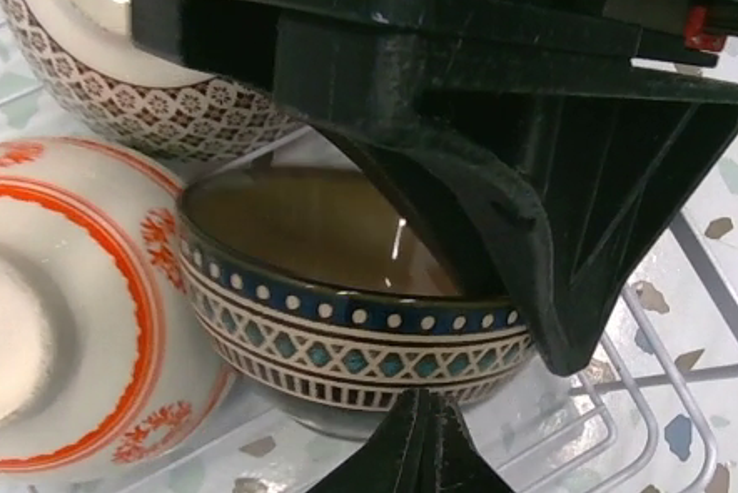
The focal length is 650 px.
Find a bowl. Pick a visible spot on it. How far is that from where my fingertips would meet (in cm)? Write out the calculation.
Where the fingertips would meet: at (430, 409), depth ≈ 14.8 cm
Bowl: at (72, 366), depth ≈ 16.6 cm
Ahead = object depth − fingertip depth = 16.6 − 14.8 = 1.8 cm
Right of the fingertips ≈ -9.3 cm
Down from the fingertips ≈ -0.8 cm
Straight-line distance = √(ahead² + right² + down²) = √(1.8² + (-9.3)² + (-0.8)²) = 9.5 cm
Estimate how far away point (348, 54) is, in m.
0.072
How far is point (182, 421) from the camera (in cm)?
19.8
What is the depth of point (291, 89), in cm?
7.8
